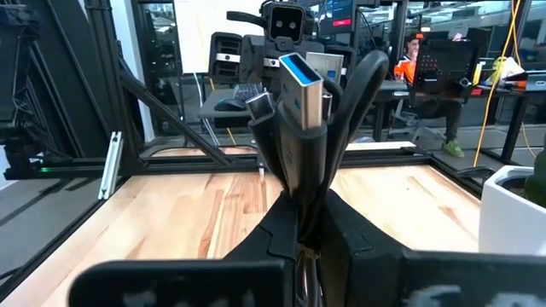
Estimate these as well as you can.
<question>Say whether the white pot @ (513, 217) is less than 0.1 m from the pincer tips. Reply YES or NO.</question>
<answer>NO.</answer>
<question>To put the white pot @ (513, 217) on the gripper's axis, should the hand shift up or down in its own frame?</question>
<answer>Down.</answer>
